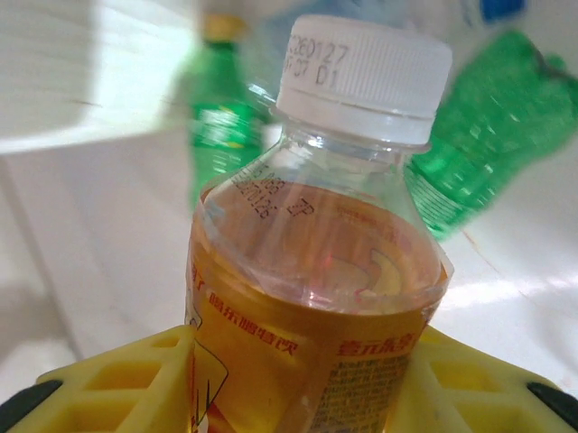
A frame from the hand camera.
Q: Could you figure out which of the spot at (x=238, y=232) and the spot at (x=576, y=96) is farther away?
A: spot at (x=576, y=96)
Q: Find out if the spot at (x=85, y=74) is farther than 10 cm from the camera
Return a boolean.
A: True
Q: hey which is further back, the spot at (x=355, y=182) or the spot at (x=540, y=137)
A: spot at (x=540, y=137)
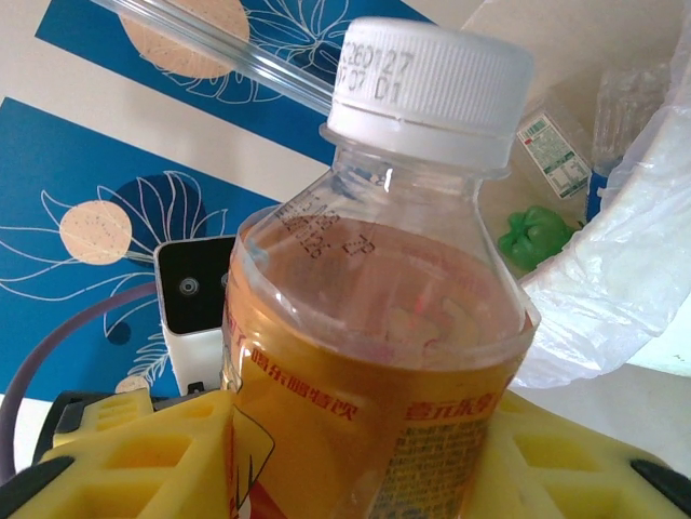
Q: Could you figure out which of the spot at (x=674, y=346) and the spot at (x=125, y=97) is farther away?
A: spot at (x=125, y=97)
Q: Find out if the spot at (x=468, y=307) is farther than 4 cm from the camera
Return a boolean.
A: True
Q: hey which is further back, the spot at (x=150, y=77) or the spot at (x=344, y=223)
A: spot at (x=150, y=77)
